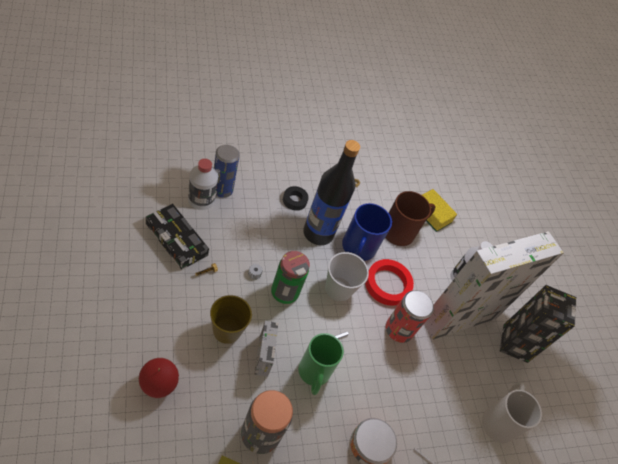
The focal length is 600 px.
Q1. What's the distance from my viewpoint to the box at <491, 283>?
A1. 1.13 m

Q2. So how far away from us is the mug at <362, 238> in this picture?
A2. 1.31 m

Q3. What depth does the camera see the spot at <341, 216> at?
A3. 1.31 m

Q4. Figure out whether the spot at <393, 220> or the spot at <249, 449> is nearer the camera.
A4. the spot at <249, 449>

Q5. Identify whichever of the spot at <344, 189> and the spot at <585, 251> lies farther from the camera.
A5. the spot at <585, 251>

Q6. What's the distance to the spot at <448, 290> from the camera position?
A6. 1.21 m

